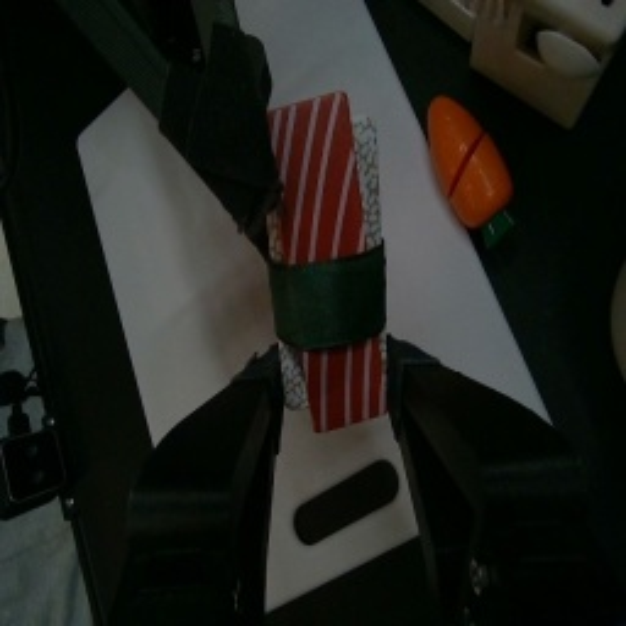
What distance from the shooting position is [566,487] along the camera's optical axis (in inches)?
2.81

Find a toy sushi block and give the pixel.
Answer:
[326,245]

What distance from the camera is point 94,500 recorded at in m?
0.354

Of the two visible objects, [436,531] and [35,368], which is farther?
[35,368]

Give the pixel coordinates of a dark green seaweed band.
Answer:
(326,294)

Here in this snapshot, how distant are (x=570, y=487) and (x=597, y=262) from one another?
0.761 ft

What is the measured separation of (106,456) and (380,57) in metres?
0.356

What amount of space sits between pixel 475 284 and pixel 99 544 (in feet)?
1.194

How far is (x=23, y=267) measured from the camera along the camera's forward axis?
0.414 m

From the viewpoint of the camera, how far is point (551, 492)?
2.80 inches

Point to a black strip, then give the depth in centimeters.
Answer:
[341, 509], 28.8 centimeters

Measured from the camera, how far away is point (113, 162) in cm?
38.5

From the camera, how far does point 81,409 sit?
14.53 inches

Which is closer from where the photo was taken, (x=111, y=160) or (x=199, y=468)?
(x=199, y=468)

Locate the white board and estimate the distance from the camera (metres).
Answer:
[182, 294], 0.344 metres

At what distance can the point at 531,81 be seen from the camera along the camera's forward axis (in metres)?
0.249

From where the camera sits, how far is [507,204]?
0.271m

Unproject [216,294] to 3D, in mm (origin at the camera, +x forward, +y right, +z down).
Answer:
(333, -83, -13)

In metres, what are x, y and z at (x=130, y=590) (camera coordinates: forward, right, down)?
(0.068, -0.033, 0.037)

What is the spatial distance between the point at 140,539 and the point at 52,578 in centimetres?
49.9

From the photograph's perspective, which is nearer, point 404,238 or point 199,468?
point 199,468
